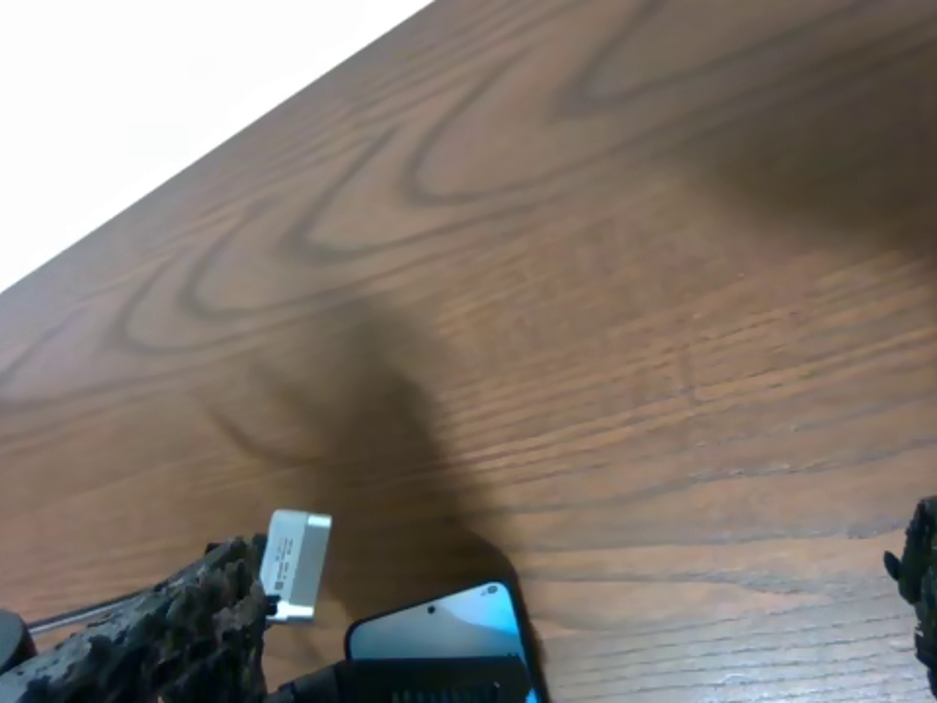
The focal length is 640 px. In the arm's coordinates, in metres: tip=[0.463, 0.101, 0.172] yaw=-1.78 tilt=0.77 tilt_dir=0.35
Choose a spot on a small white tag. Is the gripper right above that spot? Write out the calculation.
Small white tag: pixel (295, 559)
Going straight down, the gripper lands at: (765, 519)
Offset right in the image ~ -0.171 m
Offset up in the image ~ -0.018 m
Image right, in the arm's axes = (cos(yaw), sin(yaw)) = (cos(-1.78), sin(-1.78)) = (-0.208, -0.978)
Image up, in the arm's axes = (-sin(yaw), cos(yaw)) = (0.978, -0.208)
Move = offset right * image right + offset up * image up = -0.171 * (-0.208, -0.978) + (-0.018) * (0.978, -0.208) = (0.018, 0.171) m
New position = tip + move = (0.463, 0.101) + (0.018, 0.171) = (0.481, 0.272) m
Distance to move = sqrt(0.018**2 + 0.171**2) = 0.172 m
Lined up (within 0.02 m)? 0.172 >= 0.02, so no
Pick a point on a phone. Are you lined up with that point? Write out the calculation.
Phone: pixel (436, 629)
Going straight down, the gripper lands at: (765, 519)
Offset right in the image ~ -0.143 m
Offset up in the image ~ -0.053 m
Image right, in the arm's axes = (cos(yaw), sin(yaw)) = (cos(-1.78), sin(-1.78)) = (-0.208, -0.978)
Image up, in the arm's axes = (-sin(yaw), cos(yaw)) = (0.978, -0.208)
Move = offset right * image right + offset up * image up = -0.143 * (-0.208, -0.978) + (-0.053) * (0.978, -0.208) = (-0.022, 0.151) m
New position = tip + move = (0.463, 0.101) + (-0.022, 0.151) = (0.441, 0.252) m
Distance to move = sqrt((-0.022)**2 + 0.151**2) = 0.153 m
Lined up (within 0.02 m)? 0.153 >= 0.02, so no
